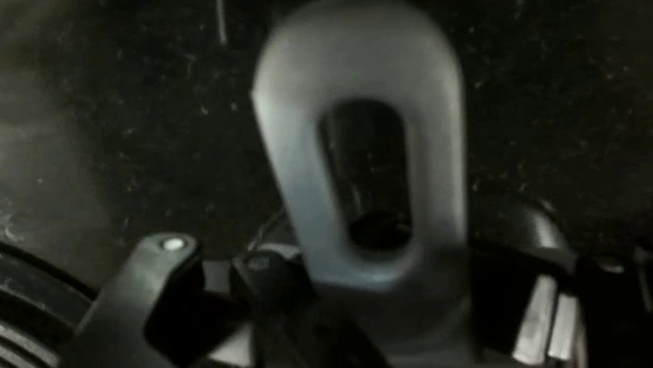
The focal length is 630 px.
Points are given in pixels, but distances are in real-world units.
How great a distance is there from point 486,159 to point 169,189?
10.5 cm

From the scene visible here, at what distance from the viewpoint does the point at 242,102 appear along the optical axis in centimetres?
19.2

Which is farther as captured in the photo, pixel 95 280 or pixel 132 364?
pixel 95 280

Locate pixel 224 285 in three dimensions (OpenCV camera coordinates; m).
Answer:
(-0.021, 0.020, 0.126)

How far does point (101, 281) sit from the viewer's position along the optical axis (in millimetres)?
238

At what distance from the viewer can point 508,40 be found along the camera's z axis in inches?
7.21

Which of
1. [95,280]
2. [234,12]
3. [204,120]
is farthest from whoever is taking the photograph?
[95,280]

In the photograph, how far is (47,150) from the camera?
0.659 feet

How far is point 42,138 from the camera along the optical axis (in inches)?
7.79

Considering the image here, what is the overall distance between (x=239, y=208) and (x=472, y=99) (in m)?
0.085

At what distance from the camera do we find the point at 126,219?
0.219 meters

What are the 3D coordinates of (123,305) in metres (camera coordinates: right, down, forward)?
(-0.034, 0.021, 0.105)

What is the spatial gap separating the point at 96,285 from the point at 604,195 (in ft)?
0.609

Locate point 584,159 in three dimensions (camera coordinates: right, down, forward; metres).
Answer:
(0.082, -0.008, 0.209)

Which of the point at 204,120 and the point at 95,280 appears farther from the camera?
the point at 95,280

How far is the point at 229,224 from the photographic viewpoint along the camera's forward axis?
0.222m

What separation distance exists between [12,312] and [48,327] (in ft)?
0.049

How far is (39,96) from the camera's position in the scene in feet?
0.619

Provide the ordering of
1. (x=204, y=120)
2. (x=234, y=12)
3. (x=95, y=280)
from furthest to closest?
(x=95, y=280) > (x=204, y=120) > (x=234, y=12)

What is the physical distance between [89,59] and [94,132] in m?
0.026

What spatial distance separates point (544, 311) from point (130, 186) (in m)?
0.148

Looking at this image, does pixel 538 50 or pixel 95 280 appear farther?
pixel 95 280

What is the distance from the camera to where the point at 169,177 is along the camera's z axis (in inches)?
8.21
